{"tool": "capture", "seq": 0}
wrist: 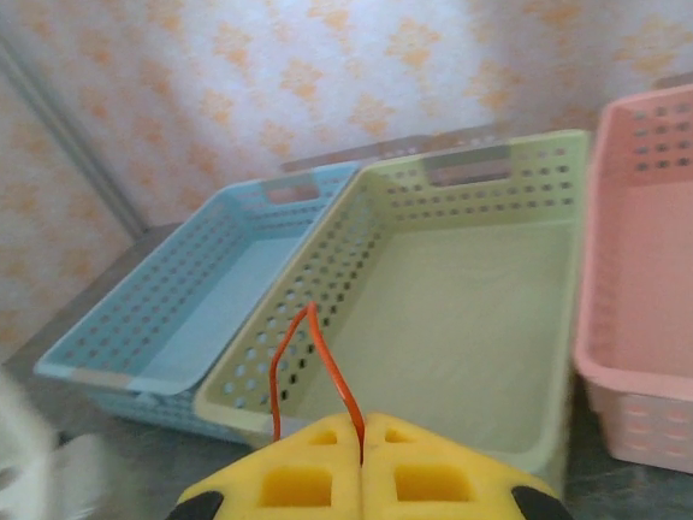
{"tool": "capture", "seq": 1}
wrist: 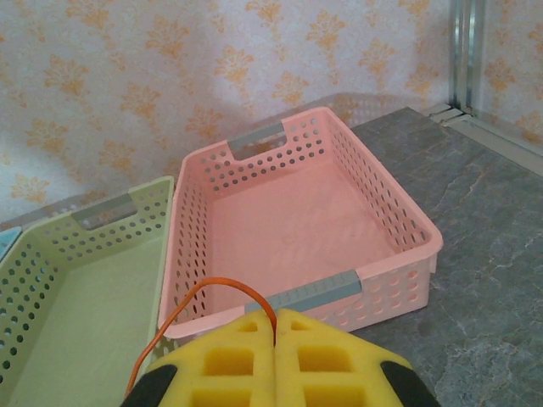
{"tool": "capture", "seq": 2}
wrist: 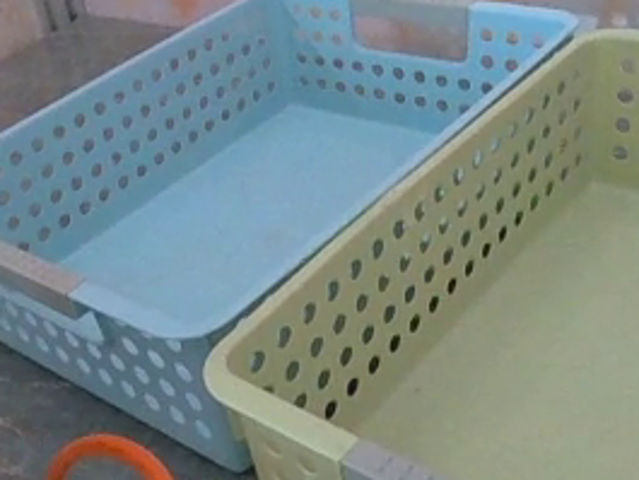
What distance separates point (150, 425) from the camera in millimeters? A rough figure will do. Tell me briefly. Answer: Somewhere near 397 mm.
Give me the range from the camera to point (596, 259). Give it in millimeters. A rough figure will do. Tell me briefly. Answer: I'd say 454 mm.
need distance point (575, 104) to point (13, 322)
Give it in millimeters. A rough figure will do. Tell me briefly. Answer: It comes to 290 mm.
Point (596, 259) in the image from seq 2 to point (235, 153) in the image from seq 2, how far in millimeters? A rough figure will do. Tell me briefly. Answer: Just about 234 mm.
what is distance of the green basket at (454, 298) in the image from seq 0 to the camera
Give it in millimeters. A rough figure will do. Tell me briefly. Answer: Estimated at 386 mm.
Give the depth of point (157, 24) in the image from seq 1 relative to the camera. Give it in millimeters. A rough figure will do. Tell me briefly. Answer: It's roughly 428 mm from the lens.
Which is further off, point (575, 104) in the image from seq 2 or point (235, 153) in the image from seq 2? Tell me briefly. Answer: It would be point (235, 153) in the image from seq 2.
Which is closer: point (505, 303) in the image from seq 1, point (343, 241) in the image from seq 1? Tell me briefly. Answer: It's point (505, 303) in the image from seq 1.
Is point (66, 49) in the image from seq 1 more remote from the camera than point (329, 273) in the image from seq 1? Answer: Yes
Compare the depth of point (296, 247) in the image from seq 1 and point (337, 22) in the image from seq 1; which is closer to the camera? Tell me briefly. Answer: Point (296, 247) in the image from seq 1 is nearer.
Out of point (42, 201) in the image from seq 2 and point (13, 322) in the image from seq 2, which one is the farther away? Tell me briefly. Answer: I'd go with point (42, 201) in the image from seq 2.
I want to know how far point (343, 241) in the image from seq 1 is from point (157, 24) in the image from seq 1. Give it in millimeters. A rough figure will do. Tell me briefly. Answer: I'd say 362 mm.
